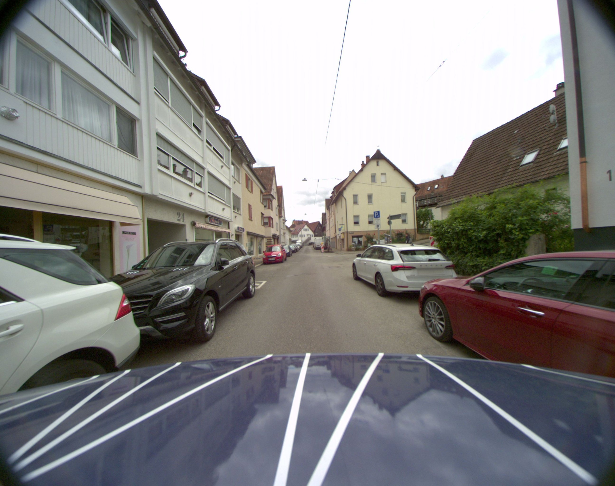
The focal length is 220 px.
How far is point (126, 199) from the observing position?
22.3ft

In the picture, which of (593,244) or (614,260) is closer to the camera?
(614,260)

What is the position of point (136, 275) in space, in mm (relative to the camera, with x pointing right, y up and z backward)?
(-3393, -597, -4248)

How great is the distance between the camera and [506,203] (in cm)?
644

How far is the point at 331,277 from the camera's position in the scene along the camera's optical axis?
10491mm

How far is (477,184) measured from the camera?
57.2 feet

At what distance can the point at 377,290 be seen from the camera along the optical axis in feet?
20.0

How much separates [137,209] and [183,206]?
2294mm

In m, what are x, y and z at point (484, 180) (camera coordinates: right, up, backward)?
(13.78, 5.04, -16.92)

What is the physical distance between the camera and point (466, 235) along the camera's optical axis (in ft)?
24.0

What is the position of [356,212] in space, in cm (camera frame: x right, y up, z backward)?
(680, 473, -3109)

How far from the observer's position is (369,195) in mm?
31350

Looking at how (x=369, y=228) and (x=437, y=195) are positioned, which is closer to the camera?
(x=369, y=228)

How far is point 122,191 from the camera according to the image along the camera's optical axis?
6.46 m

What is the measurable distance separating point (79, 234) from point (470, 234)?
1293cm

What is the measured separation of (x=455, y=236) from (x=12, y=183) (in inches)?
447

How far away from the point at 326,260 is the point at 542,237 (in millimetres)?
13946

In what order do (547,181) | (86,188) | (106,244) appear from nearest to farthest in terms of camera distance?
(86,188) < (106,244) < (547,181)

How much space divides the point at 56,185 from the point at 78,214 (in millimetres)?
1131

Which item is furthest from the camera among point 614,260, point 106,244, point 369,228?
point 369,228

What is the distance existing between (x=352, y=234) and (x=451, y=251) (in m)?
22.2

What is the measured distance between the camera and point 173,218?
9.30 meters

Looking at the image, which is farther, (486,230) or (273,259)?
(273,259)
